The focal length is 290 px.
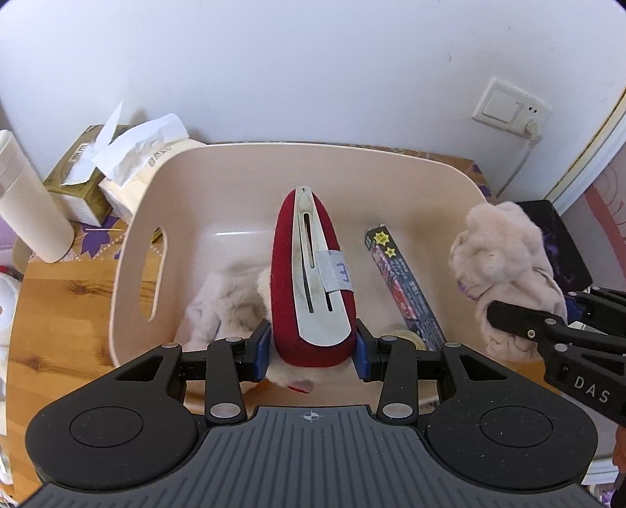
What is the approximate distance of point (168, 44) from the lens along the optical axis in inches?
9.71

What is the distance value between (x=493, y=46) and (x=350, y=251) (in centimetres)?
36.6

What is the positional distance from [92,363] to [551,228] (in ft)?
2.707

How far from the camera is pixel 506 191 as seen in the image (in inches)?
20.88

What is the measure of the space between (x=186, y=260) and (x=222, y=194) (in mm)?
77

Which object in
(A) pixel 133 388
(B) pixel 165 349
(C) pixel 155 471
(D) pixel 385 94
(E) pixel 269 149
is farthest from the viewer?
(D) pixel 385 94

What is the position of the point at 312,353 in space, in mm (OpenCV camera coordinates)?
(-2, 37, 113)

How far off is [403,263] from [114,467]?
0.968 feet

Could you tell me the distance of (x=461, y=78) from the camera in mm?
319

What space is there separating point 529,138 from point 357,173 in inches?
16.24

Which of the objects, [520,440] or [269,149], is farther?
[269,149]

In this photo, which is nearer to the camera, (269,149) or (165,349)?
(165,349)

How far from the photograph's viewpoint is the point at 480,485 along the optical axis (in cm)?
3.5

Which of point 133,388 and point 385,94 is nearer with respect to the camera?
point 133,388

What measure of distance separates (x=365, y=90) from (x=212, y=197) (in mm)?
254

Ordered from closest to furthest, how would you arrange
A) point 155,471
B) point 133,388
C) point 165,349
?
point 155,471
point 133,388
point 165,349

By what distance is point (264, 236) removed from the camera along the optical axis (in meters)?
0.314

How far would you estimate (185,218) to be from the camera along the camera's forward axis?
0.268 m

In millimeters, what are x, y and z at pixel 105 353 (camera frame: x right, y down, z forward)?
(-217, 93, 226)

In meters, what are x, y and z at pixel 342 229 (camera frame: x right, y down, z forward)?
(0.027, -0.037, 0.323)

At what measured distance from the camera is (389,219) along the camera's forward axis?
1.022 ft

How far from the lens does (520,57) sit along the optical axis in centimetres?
26.4

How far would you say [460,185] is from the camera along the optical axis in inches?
9.76
